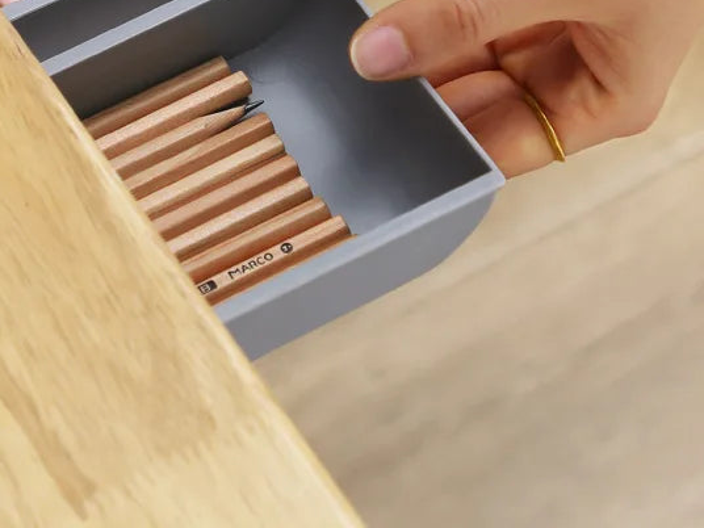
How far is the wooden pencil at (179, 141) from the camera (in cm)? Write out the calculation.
Edge pixels: (116, 170), (259, 101)
Physical size parallel to the image plane: about 4.5 cm
Apparent size = sqrt((259 - 116)^2 + (170 - 101)^2) = 159 px
Focal length: about 4460 px
Depth = focal length * physical size / apparent size = 4460 * 4.5 / 159 = 126.2 cm
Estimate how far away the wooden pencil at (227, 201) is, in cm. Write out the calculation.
Edge pixels: (159, 232), (296, 164)
Physical size parallel to the image plane: about 4.3 cm
Apparent size = sqrt((296 - 159)^2 + (232 - 164)^2) = 153 px
Depth = focal length * physical size / apparent size = 4460 * 4.3 / 153 = 125.3 cm
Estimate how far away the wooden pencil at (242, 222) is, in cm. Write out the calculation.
Edge pixels: (171, 252), (309, 186)
Physical size parallel to the image plane: about 4.3 cm
Apparent size = sqrt((309 - 171)^2 + (252 - 186)^2) = 153 px
Depth = focal length * physical size / apparent size = 4460 * 4.3 / 153 = 125.3 cm
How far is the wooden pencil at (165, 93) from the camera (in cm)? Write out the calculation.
Edge pixels: (88, 130), (226, 63)
Physical size parallel to the image plane: about 4.4 cm
Apparent size = sqrt((226 - 88)^2 + (130 - 63)^2) = 153 px
Depth = focal length * physical size / apparent size = 4460 * 4.4 / 153 = 128.3 cm
